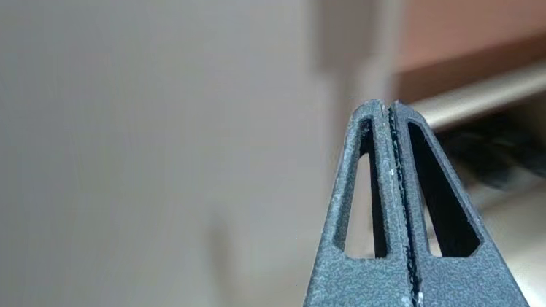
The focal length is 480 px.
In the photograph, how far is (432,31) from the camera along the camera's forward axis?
2.604 ft

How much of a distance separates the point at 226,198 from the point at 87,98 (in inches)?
7.98

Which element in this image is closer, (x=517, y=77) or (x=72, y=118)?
(x=72, y=118)

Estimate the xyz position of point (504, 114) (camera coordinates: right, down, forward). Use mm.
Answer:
(637, -105, 1220)

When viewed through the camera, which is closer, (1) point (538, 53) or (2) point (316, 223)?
(2) point (316, 223)

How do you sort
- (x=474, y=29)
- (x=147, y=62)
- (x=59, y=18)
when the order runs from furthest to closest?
(x=474, y=29) > (x=147, y=62) > (x=59, y=18)

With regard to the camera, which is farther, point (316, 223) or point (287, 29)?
point (316, 223)

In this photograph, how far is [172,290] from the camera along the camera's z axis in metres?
0.627

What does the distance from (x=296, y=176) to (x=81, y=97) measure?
0.264 meters

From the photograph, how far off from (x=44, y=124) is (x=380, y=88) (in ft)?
1.086

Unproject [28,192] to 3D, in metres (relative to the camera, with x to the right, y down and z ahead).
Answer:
(-0.208, 0.033, 0.446)

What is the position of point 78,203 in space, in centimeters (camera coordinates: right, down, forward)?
(-17.8, 4.6, 47.5)

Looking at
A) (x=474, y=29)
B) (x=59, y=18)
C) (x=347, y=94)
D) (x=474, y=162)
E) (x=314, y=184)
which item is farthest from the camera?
(x=474, y=162)

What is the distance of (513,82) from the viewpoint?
824mm

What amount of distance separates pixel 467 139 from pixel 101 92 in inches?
39.36

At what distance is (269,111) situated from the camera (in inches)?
19.29

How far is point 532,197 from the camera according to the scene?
3.759ft

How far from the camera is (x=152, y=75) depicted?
0.412 m

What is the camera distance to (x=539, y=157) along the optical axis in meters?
1.118

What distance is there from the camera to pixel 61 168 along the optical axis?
0.441 metres

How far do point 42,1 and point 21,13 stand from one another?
16mm

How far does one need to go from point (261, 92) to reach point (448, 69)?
0.437m

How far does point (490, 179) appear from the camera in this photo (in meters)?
1.103
